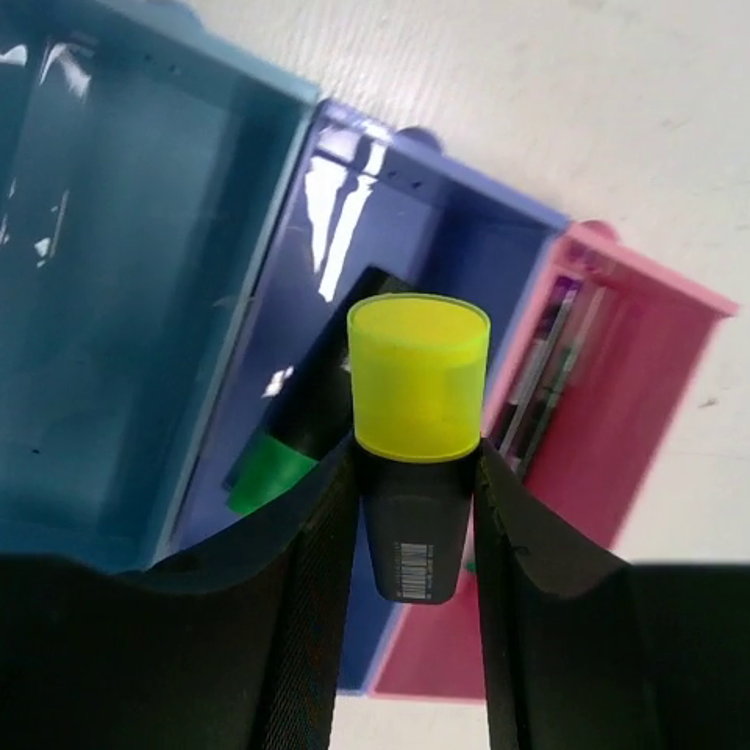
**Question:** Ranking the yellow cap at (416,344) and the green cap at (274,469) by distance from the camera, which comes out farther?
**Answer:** the green cap

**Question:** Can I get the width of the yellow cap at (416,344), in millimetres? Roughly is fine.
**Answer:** 26 millimetres

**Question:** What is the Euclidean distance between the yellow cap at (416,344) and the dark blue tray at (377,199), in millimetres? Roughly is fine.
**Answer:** 130 millimetres

